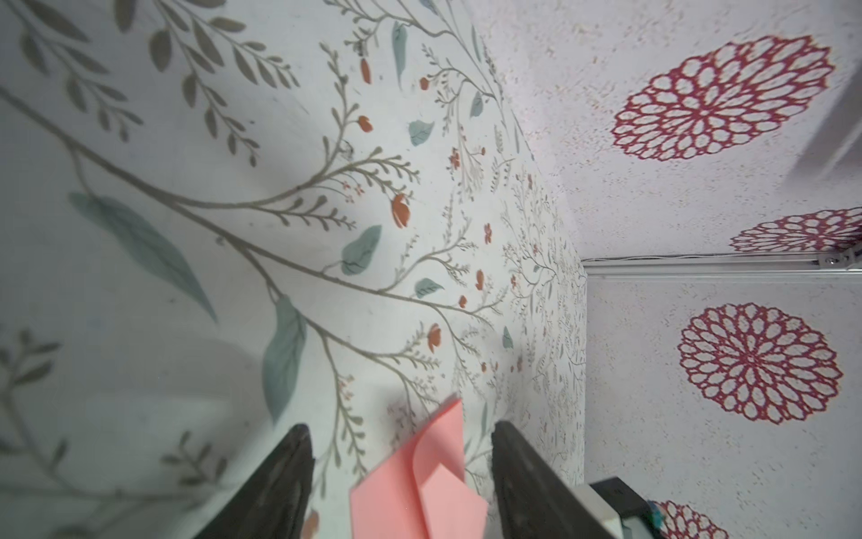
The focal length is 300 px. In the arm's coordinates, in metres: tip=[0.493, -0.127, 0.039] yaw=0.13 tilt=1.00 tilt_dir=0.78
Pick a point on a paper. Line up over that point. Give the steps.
Paper: pixel (414, 500)
Going straight down, the gripper lands at: (325, 410)
Error right in the image ≈ 0.061 m
Error up in the image ≈ -0.063 m
Image right, in the arm's axes = (cos(yaw), sin(yaw)) = (cos(0.13), sin(0.13)) = (0.992, 0.130)
Image up, in the arm's axes = (-sin(yaw), cos(yaw)) = (-0.130, 0.992)
Move = error right * image right + error up * image up = 0.061 * (0.992, 0.130) + (-0.063) * (-0.130, 0.992) = (0.069, -0.055) m
Target = tip + move = (0.493, -0.127) + (0.069, -0.055) = (0.562, -0.182) m
Distance to move = sqrt(0.069^2 + (-0.055)^2) = 0.088 m
Already lined up (within 0.02 m)? 0.088 >= 0.02, so no
